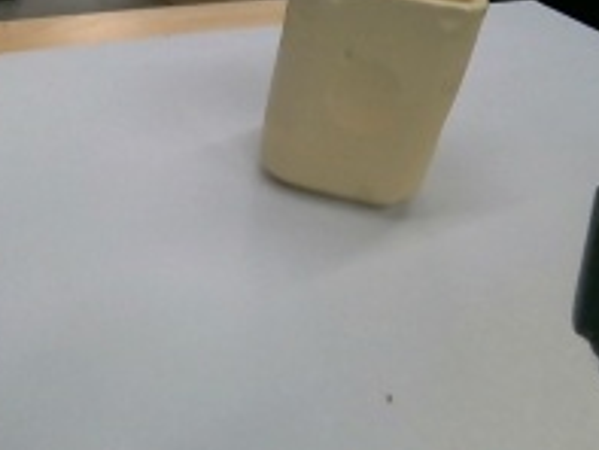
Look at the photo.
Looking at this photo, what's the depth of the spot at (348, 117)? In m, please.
It's 0.30 metres away.
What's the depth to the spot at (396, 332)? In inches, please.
Depth: 11 inches.
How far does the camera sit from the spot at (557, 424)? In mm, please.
Around 259 millimetres.
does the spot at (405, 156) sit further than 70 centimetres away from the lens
No.
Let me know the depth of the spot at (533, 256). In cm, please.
Maybe 34 centimetres.
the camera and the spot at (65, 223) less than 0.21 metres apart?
No.
